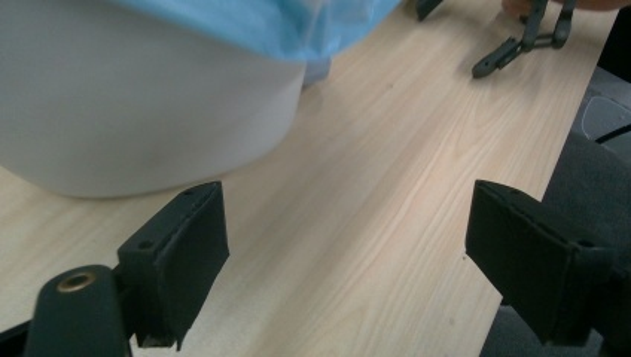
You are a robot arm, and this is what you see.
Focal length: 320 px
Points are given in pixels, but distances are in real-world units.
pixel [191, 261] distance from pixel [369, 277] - 14.8 cm
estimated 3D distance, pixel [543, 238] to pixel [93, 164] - 18.6 cm
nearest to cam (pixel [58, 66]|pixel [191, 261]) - Pixel [191, 261]
